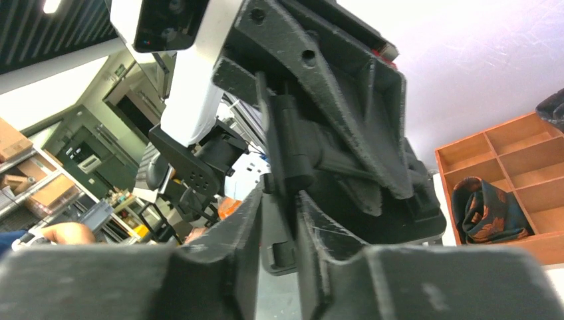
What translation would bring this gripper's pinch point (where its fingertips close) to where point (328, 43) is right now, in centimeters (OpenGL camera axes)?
(2.7, 8.0, -0.5)

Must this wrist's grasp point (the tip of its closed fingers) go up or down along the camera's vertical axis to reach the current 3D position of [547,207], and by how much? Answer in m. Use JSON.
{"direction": "down", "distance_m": 0.047}

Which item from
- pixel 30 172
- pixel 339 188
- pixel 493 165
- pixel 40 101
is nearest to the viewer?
pixel 339 188

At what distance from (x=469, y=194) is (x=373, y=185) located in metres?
0.329

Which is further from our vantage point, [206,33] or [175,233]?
[175,233]

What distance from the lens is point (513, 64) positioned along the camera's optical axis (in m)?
0.491

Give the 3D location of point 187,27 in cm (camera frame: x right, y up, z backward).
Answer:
(-5.5, 8.0, -17.1)

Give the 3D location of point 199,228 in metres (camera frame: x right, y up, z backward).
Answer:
(-0.934, -0.771, -3.295)

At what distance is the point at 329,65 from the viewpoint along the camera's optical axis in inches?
6.38

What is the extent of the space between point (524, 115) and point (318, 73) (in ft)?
1.770

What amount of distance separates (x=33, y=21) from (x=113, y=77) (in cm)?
201.5

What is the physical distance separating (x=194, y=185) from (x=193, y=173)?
2.5 cm

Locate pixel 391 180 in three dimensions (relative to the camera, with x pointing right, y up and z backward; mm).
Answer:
(50, -9, -130)

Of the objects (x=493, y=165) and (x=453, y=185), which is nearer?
(x=493, y=165)

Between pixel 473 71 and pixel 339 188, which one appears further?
pixel 473 71

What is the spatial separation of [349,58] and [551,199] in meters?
0.416

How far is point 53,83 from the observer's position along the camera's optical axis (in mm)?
3886

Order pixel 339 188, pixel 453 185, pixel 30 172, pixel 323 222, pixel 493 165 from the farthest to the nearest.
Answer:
pixel 30 172, pixel 453 185, pixel 493 165, pixel 339 188, pixel 323 222

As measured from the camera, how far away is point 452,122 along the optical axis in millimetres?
579

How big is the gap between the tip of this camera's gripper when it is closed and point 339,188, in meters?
0.033

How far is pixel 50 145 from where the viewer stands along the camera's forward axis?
15.266 ft

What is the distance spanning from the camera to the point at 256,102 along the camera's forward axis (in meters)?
0.172

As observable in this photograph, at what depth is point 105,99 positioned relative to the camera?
4.906 m

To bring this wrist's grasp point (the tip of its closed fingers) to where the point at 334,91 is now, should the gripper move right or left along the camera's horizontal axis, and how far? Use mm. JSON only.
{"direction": "right", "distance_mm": 28}

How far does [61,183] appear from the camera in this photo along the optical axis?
285.0cm

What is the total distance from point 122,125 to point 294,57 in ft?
18.730

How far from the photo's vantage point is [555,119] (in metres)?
0.436
